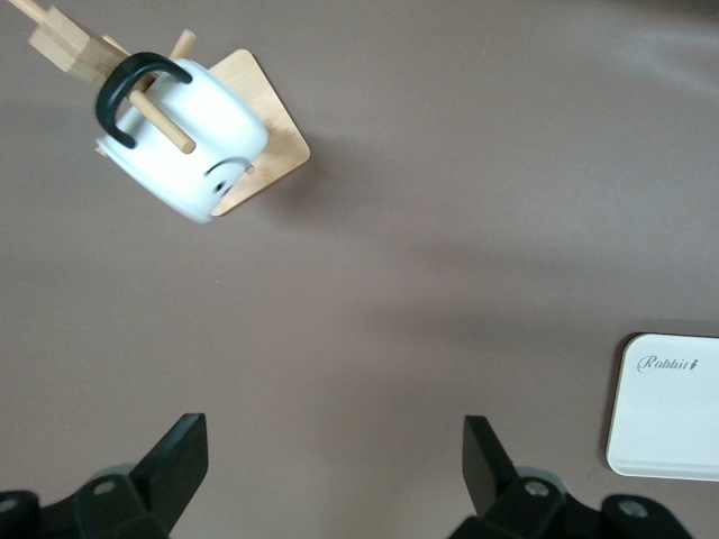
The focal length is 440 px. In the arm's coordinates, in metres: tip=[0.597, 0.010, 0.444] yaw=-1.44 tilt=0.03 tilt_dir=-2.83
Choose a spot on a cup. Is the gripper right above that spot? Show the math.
Cup: at (211, 117)
Where the gripper would land: (354, 281)
Offset right in the picture: about -0.090 m
Offset up in the picture: about 0.154 m
Picture right, in the arm's axes = (cos(yaw), sin(yaw)) = (cos(-1.44), sin(-1.44)) = (0.130, -0.991)
Picture up, in the arm's axes = (-sin(yaw), cos(yaw)) = (0.991, 0.130)
Move = offset right * picture right + offset up * picture up = -0.090 * (0.130, -0.991) + 0.154 * (0.991, 0.130) = (0.141, 0.109) m
New position = tip + move = (0.597, 0.010) + (0.141, 0.109) = (0.738, 0.119) m
Length of the move = sqrt(0.141^2 + 0.109^2) = 0.178 m
Lined up (within 0.02 m)? 0.178 >= 0.02, so no
